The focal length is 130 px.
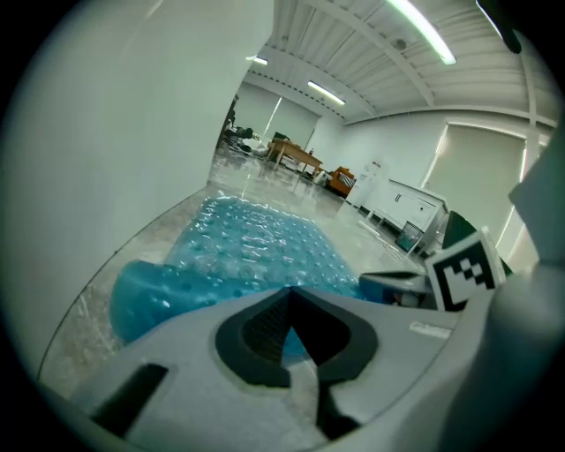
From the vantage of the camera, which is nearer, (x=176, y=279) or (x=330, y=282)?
(x=176, y=279)

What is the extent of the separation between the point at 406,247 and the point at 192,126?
5.856ft

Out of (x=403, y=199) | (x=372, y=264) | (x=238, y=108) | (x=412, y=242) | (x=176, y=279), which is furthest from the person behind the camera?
(x=238, y=108)

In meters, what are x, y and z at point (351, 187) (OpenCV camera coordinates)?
(1.631, -0.976, 3.214)

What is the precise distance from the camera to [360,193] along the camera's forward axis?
279.4cm

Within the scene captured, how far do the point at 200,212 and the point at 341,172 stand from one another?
344.9 centimetres

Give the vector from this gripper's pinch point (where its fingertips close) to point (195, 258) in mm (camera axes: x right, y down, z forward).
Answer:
(-148, -4, 70)

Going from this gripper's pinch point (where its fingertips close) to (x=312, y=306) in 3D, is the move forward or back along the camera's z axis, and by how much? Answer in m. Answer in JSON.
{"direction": "back", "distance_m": 0.029}

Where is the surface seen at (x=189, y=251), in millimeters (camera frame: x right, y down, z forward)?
(-155, 40, 184)

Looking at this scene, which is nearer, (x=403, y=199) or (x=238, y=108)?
(x=403, y=199)

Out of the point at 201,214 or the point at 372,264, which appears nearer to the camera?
the point at 201,214

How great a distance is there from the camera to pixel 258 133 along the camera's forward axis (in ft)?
14.435

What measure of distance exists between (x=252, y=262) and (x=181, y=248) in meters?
0.119

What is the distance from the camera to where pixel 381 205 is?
77.92 inches

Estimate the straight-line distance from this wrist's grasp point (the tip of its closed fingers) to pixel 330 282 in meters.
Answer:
0.193

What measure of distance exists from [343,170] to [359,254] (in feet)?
10.647

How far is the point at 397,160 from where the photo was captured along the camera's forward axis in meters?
2.282

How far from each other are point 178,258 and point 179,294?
0.060m

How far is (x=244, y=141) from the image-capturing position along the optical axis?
425.6 centimetres

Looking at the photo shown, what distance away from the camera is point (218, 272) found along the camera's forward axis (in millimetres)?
180

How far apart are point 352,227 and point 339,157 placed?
4417 millimetres

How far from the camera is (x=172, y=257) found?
0.161 metres

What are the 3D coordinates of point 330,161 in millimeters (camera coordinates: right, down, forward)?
(1619, -2459, 4743)

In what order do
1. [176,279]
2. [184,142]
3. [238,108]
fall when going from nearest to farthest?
[176,279], [184,142], [238,108]

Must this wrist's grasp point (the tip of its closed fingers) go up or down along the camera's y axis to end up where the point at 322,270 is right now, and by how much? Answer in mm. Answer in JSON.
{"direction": "down", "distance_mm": 49}

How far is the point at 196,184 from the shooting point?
33.8cm

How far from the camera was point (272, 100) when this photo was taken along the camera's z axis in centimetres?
387.4
